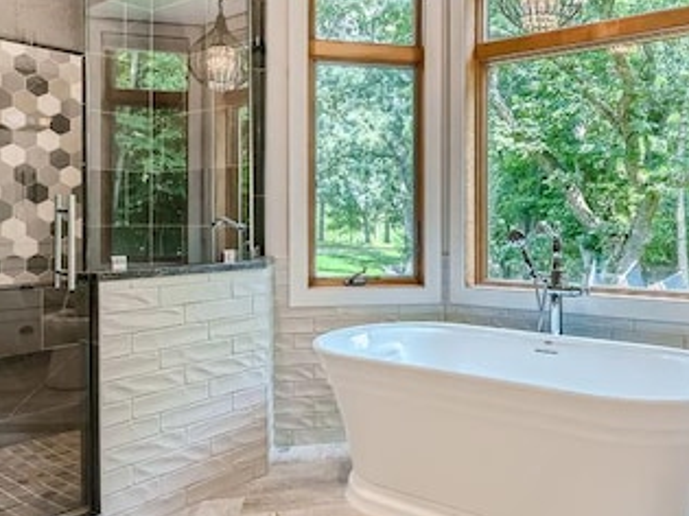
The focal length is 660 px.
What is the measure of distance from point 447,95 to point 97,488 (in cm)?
237

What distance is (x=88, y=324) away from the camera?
277cm

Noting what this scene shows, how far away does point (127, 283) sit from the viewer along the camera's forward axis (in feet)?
9.19

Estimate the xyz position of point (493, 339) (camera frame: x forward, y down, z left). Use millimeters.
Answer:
(3011, 380, -702)

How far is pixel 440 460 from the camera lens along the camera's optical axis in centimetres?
250

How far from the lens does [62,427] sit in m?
2.98

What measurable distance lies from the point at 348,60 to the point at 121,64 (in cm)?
113

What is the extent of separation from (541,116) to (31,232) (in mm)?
2465

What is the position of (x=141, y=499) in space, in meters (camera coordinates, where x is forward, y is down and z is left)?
(2.86, 0.95, 0.77)

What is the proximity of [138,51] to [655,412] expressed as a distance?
3006 millimetres

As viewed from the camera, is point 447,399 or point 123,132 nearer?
point 447,399

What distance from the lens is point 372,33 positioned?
3.55 meters

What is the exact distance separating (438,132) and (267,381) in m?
1.54

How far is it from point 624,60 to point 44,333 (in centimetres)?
289

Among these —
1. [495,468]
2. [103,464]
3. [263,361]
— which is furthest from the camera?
[263,361]

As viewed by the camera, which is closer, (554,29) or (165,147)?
(554,29)

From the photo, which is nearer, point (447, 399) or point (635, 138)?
point (447, 399)

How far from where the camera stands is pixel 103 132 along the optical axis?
11.5 ft

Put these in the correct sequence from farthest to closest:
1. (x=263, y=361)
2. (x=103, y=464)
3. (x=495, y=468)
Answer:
(x=263, y=361)
(x=103, y=464)
(x=495, y=468)

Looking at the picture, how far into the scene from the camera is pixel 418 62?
11.6 feet

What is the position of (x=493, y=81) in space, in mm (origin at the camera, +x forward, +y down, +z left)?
(3398, -940, -800)

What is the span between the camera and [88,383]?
2.78m

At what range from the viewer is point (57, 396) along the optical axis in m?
3.05
